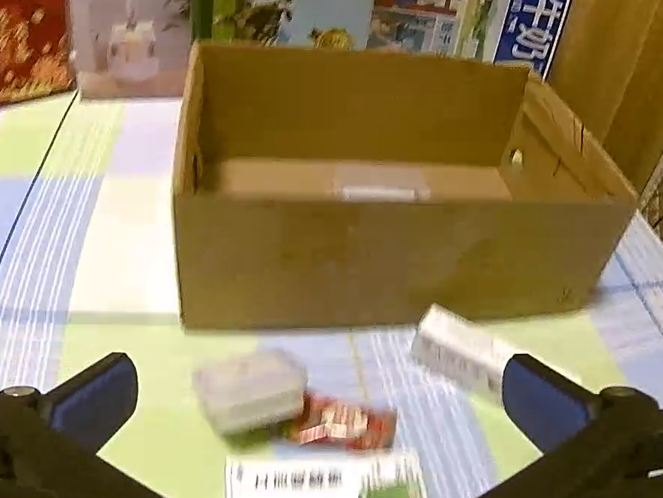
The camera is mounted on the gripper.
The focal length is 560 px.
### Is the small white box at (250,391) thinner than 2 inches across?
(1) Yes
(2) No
(2)

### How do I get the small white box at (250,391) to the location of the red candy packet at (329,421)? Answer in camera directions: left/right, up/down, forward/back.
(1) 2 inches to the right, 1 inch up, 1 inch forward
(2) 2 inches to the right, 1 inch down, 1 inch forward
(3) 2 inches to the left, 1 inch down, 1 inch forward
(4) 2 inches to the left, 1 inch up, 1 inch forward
(2)

